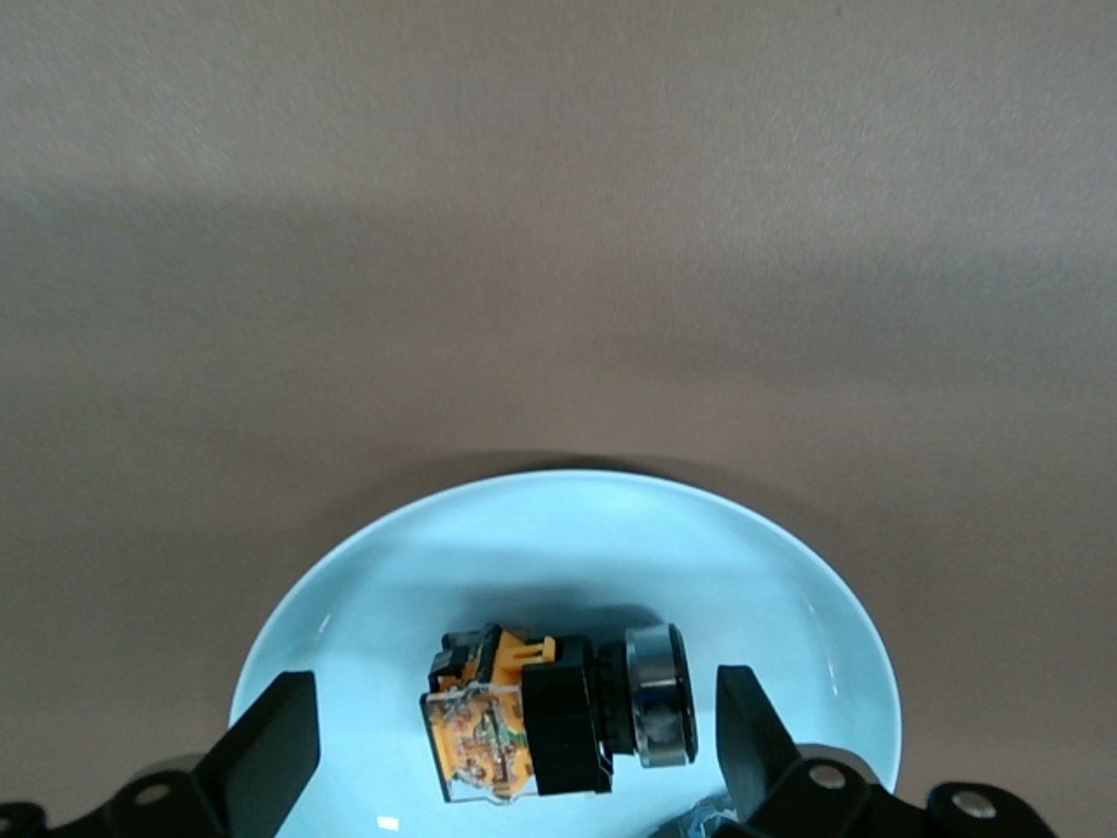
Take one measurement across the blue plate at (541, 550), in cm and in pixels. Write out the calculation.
Physical size ≈ 16.7 cm
Edge pixels: (250, 654), (885, 654)
Size in the image = 885 − 250 = 635 px
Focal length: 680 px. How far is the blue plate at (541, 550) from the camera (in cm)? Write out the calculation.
Distance = focal length × physical size ÷ size in the image = 680 × 16.7 ÷ 635 = 17.9 cm
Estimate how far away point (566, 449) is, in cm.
17.8
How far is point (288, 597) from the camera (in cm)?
17.1
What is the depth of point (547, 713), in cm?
16.3
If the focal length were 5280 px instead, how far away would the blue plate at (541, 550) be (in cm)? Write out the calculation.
Distance = focal length × physical size ÷ size in the image = 5280 × 16.7 ÷ 635 = 138.9 cm
